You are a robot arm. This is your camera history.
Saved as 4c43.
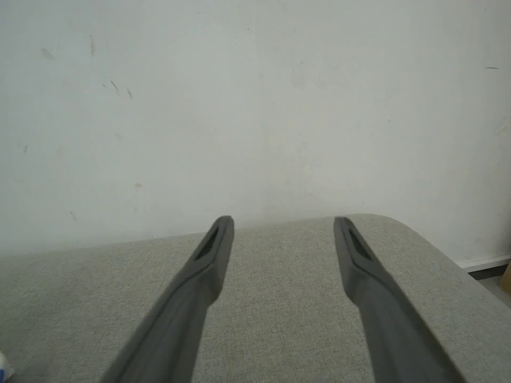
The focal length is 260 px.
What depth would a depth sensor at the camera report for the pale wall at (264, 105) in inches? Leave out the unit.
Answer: 17.6
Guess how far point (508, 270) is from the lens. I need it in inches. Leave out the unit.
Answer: 25.3
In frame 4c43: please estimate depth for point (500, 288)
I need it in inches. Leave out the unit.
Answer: 26.4
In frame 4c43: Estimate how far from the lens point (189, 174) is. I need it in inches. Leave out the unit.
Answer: 19.4
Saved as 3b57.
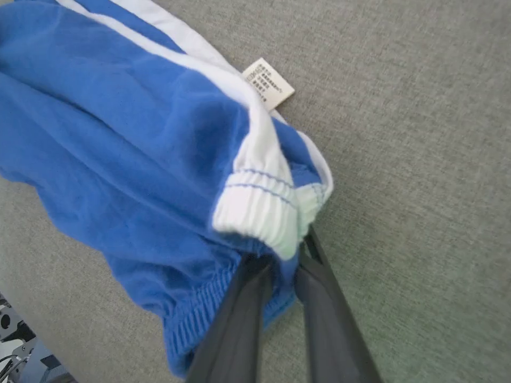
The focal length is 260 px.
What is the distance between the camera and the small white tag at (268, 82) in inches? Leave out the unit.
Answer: 5.5
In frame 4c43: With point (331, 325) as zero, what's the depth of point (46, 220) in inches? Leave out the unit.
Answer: 10.7
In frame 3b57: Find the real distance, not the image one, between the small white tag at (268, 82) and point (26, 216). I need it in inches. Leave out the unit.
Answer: 7.5
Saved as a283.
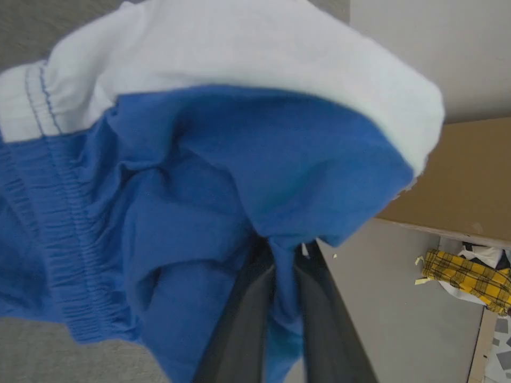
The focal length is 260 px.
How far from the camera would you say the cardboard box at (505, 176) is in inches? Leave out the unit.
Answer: 19.1
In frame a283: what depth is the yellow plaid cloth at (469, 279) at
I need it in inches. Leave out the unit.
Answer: 35.9
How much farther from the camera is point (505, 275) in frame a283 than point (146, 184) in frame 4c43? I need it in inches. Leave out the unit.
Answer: 14.4
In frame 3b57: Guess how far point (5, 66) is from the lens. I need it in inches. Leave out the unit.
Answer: 7.5
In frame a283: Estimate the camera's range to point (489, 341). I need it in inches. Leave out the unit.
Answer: 55.4
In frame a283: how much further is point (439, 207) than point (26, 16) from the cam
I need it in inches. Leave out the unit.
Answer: 18.0
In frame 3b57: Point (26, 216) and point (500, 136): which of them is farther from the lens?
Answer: point (26, 216)
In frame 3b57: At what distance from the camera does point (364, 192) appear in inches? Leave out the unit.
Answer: 4.6
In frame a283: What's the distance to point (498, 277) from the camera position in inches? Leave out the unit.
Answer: 33.8
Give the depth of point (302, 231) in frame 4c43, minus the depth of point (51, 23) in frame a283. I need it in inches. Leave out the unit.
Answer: 10.4
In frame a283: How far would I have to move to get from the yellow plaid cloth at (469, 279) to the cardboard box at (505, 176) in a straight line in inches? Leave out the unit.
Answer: 25.4
